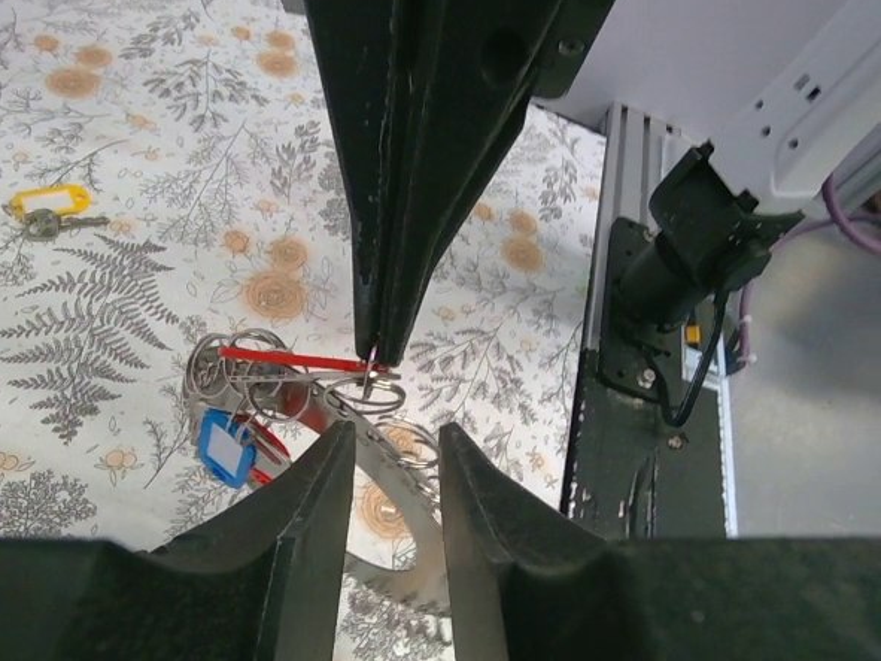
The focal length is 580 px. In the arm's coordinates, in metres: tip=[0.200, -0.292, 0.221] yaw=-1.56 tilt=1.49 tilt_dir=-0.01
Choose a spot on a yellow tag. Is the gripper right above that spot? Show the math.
Yellow tag: pixel (67, 200)
Where the gripper would land: (301, 603)
Offset right in the image: about -0.194 m
Offset up in the image: about 0.257 m
Image right, in the arm's axes = (cos(yaw), sin(yaw)) = (cos(-1.56), sin(-1.56)) = (0.011, -1.000)
Image up, in the arm's axes = (-sin(yaw), cos(yaw)) = (1.000, 0.011)
Move = offset right * image right + offset up * image up = -0.194 * (0.011, -1.000) + 0.257 * (1.000, 0.011) = (0.255, 0.197) m
New position = tip + move = (0.200, -0.292) + (0.255, 0.197) = (0.455, -0.095) m
Length of the move = sqrt(0.255^2 + 0.197^2) = 0.322 m
Lined up (within 0.02 m)? 0.322 >= 0.02, so no
